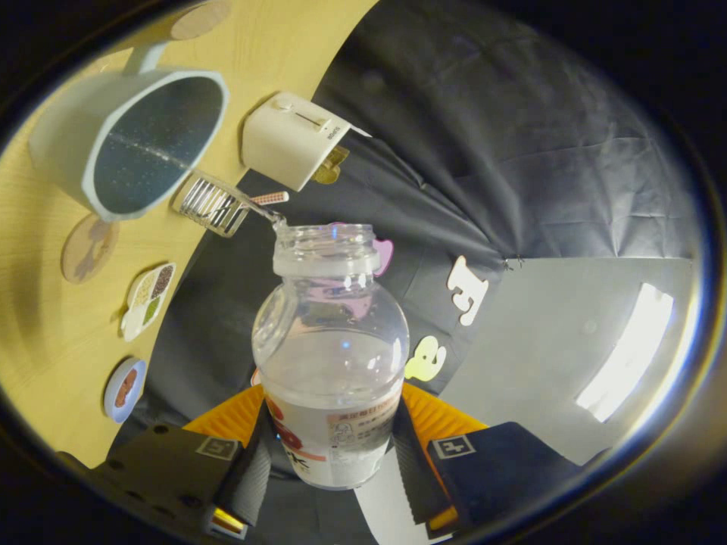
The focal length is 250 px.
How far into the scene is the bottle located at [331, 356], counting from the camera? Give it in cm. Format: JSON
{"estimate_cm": 8.3}
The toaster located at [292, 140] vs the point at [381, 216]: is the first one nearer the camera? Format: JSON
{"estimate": true}
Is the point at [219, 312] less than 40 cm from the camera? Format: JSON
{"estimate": false}
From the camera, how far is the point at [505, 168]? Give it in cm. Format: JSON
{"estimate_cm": 77.2}
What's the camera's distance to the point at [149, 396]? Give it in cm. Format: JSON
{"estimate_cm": 46.6}
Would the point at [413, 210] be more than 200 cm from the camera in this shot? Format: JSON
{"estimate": false}
